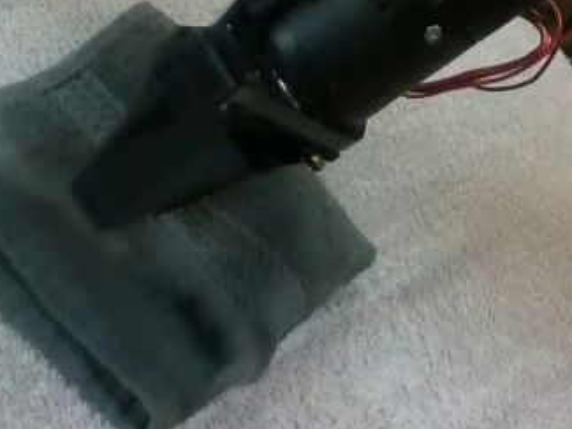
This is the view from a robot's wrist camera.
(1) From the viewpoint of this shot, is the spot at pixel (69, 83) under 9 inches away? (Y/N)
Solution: N.
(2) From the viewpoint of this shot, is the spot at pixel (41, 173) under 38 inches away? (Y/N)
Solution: Y.
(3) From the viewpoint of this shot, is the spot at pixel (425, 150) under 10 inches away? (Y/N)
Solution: N.
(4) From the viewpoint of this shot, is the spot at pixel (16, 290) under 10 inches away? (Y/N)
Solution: N.
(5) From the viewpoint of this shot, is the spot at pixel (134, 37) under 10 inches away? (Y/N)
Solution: N.
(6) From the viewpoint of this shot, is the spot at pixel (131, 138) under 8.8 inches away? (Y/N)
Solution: N.
